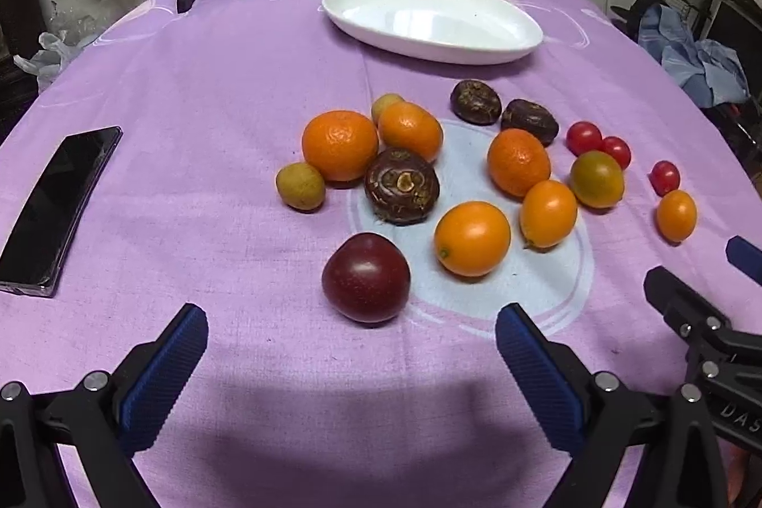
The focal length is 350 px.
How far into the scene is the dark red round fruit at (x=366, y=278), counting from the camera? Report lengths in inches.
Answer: 5.6 in
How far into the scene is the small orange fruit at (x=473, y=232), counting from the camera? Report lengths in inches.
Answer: 6.1 in
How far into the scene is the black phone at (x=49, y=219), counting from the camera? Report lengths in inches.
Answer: 7.4 in
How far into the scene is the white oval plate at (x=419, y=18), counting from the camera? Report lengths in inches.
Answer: 15.0 in
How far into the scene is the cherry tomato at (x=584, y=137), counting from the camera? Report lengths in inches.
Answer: 8.8 in
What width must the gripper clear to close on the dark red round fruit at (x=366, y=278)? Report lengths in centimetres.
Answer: 3.8 cm
